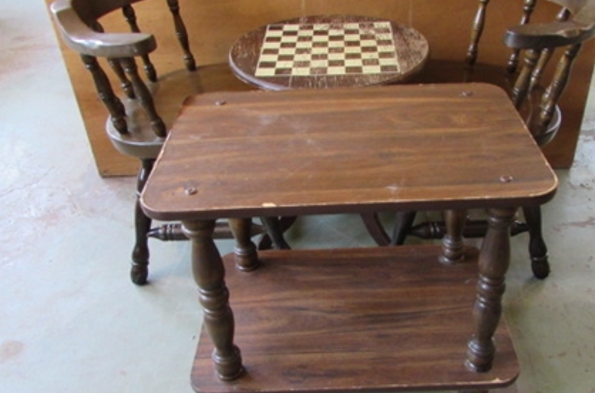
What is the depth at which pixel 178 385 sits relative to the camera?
5.16 ft

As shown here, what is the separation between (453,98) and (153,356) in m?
1.11

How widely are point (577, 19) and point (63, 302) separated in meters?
1.72

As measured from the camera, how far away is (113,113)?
1619 mm

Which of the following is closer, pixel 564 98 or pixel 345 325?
pixel 345 325

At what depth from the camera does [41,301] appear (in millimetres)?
1901

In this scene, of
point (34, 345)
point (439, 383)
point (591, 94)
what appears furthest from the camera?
point (591, 94)

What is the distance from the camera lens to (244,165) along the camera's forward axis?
1099 millimetres

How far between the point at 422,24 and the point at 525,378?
4.16 feet

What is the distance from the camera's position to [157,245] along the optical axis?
2091mm

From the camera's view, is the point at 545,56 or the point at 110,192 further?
the point at 110,192

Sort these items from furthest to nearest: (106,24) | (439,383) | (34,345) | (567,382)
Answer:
(106,24), (34,345), (567,382), (439,383)

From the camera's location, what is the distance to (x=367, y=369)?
1.28 meters

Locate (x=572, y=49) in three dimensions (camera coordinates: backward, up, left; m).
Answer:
(-1.35, 0.36, -0.67)

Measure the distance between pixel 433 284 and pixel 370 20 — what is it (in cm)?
95

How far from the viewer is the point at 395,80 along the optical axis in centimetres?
153

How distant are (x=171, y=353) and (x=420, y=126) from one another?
3.28 ft

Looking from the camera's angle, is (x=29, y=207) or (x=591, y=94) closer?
(x=29, y=207)

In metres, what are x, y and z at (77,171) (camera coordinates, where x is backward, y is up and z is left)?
(-2.57, 0.11, 0.96)

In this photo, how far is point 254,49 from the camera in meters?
1.79

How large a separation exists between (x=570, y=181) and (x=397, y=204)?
160 centimetres

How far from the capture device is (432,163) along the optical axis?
106cm

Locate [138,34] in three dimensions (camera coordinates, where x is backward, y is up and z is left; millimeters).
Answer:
(-1407, 388, 379)
